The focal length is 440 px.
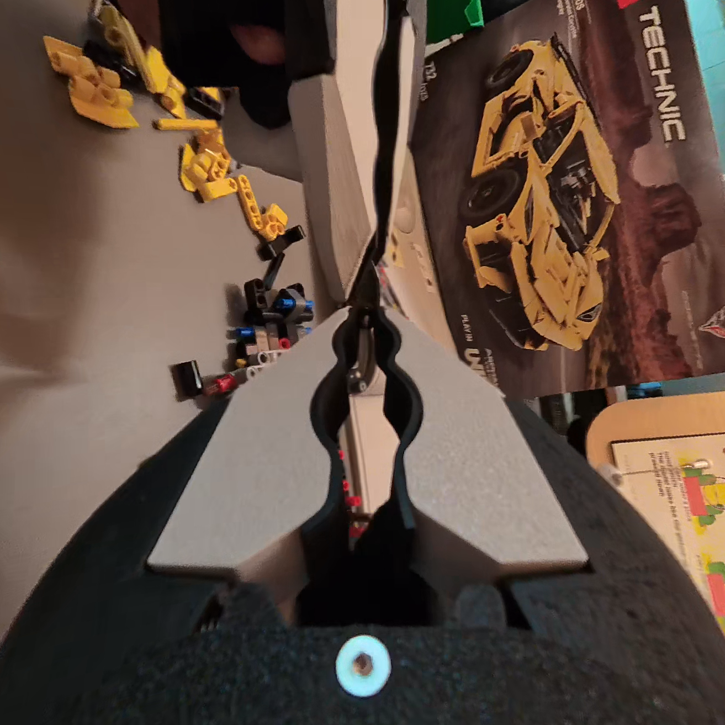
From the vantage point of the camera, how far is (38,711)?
51mm

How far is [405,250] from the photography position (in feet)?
1.41

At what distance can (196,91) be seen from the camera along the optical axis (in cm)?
23.4

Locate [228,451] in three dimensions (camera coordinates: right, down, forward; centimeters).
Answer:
(-2.5, 1.7, 8.3)

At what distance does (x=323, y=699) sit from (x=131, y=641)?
0.086 feet

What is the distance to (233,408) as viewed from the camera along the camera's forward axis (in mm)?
93

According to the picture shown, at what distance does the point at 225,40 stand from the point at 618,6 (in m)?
0.43

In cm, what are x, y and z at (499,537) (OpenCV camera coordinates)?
(2.1, 2.6, 6.7)

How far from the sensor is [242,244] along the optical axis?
0.25 metres

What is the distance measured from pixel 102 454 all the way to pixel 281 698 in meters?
0.15

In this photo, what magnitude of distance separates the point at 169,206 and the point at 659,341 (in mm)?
412

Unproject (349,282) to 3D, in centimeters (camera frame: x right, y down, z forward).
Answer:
(-0.4, -2.7, 14.8)

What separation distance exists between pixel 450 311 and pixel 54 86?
15.31 inches

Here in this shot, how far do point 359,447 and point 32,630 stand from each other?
9.96 inches

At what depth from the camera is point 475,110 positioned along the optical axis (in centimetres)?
45.7

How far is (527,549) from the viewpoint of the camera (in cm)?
6.5

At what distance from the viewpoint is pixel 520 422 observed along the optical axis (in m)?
0.09

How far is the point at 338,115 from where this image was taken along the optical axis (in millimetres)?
123
